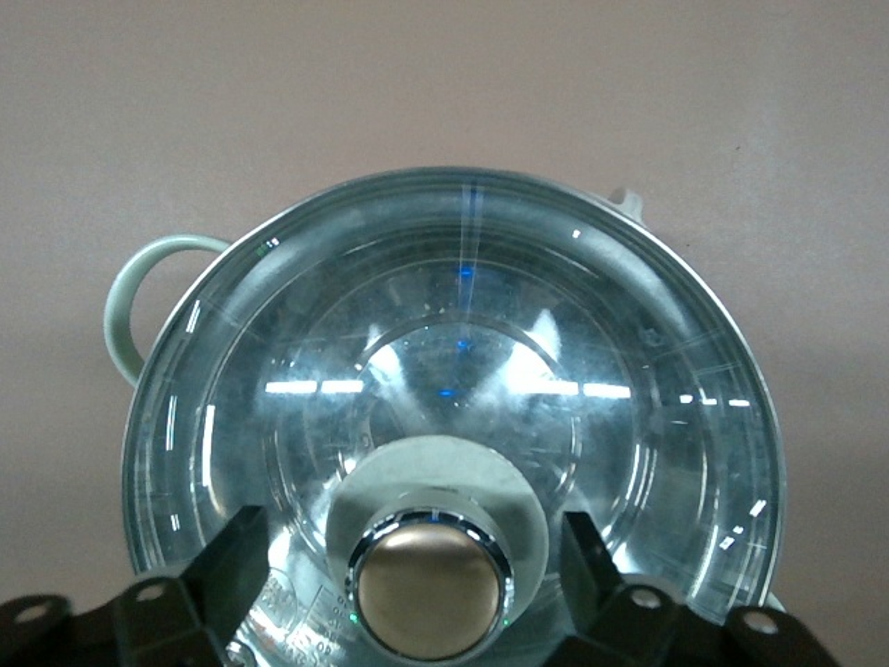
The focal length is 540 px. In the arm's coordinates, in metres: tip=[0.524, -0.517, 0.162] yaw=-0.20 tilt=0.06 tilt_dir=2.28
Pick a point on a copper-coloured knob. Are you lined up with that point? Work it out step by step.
Copper-coloured knob: at (427, 591)
Going straight down, the gripper lands at: (415, 543)
Offset right in the picture ≈ 0.006 m
Offset up in the picture ≈ 0.000 m
Picture right, in the arm's axes = (cos(yaw), sin(yaw)) = (cos(-0.20), sin(-0.20)) = (0.980, -0.199)
Picture up, in the arm's axes = (-sin(yaw), cos(yaw)) = (0.199, 0.980)
Move = offset right × picture right + offset up × picture up = 0.006 × (0.980, -0.199) + 0.000 × (0.199, 0.980) = (0.006, -0.001) m
Goal = tip + move = (0.524, -0.517) + (0.006, -0.001) = (0.530, -0.518) m
Distance to move = √(0.006² + (-0.001)²) = 0.006 m
Lined up (within 0.02 m)? 0.006 < 0.02, so yes
